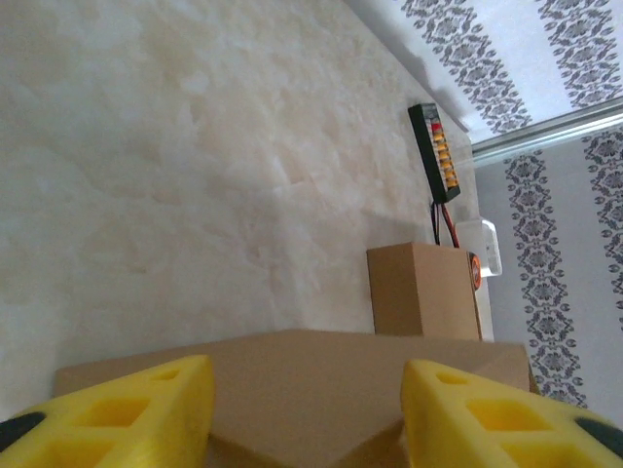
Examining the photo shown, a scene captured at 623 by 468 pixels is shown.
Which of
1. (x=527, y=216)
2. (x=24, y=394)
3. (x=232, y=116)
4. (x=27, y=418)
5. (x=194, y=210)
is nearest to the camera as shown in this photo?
(x=27, y=418)

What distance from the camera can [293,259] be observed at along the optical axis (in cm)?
30.6

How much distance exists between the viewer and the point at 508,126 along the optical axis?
73.6 centimetres

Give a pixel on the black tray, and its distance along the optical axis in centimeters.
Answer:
(438, 146), 54.7 centimeters

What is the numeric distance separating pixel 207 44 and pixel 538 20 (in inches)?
18.58

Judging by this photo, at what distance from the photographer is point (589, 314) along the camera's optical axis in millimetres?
626

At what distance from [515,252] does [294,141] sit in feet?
1.896

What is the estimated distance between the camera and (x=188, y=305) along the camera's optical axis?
0.753ft

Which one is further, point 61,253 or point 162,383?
point 61,253

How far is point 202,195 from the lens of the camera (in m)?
0.252

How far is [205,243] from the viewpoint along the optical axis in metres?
0.246

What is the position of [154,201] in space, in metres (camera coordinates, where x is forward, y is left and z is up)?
(0.225, 0.089, 0.021)

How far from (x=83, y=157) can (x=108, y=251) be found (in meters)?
0.051

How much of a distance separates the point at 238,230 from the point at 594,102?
718 millimetres

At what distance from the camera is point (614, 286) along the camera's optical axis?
24.09 inches

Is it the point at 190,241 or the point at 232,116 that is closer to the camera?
the point at 190,241

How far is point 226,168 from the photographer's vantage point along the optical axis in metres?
0.270

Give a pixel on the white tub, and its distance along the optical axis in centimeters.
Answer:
(484, 249), 56.0 centimeters

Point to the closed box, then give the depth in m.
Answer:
(423, 291), 0.357 m

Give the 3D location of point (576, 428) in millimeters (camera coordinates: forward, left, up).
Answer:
(61, -44, -31)
